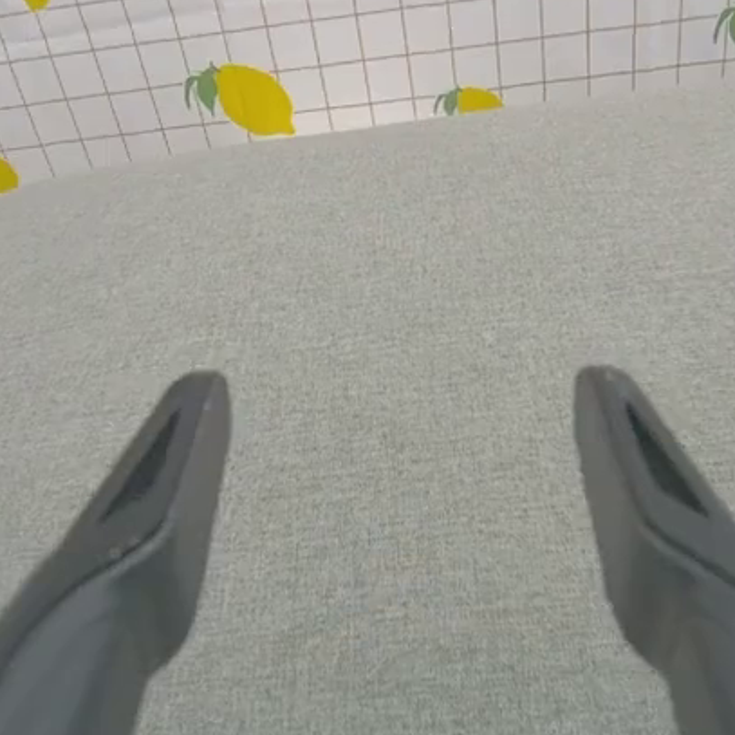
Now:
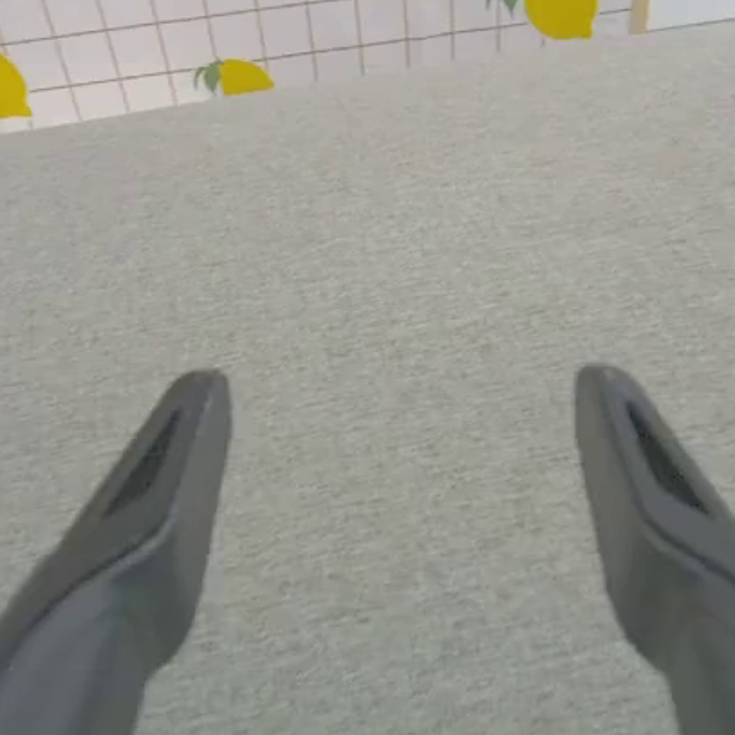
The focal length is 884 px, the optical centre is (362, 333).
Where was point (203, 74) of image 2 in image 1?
[443, 101]
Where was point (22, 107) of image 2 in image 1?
[287, 125]
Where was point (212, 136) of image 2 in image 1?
[494, 134]
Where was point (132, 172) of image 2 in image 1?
[434, 159]
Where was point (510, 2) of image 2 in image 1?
out of view
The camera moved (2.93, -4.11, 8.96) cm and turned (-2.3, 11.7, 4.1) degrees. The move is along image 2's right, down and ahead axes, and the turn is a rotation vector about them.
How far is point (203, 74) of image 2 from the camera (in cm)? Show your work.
Match in image 1: (443, 101)
Lens distortion: small
Without the rotation = (443, 101) rotated by (2.3, -11.7, -4.1) degrees = (243, 63)
Disparity in x = 243 − 203 = 40 px
Pixels from centre = 243 − 362 = -119 px
Depth = (focal length × move right − pixels from centre × move ahead) ÷ disparity = (884 × 2.93 − (-119) × 8.96) ÷ 40 = (2590.12 − (-1066.24)) ÷ 40 = 3656.36 ÷ 40 = 91.4 cm
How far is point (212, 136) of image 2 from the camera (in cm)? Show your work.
Match in image 1: (494, 134)
Lens distortion: small
Without the rotation = (494, 134) rotated by (2.3, -11.7, -4.1) degrees = (297, 95)
Disparity in x = 297 − 212 = 85 px
Pixels from centre = 297 − 362 = -65 px
Depth = (focal length × move right − pixels from centre × move ahead) ÷ disparity = (884 × 2.93 − (-65) × 8.96) ÷ 85 = (2590.12 − (-582.4)) ÷ 85 = 3172.52 ÷ 85 = 37.3 cm
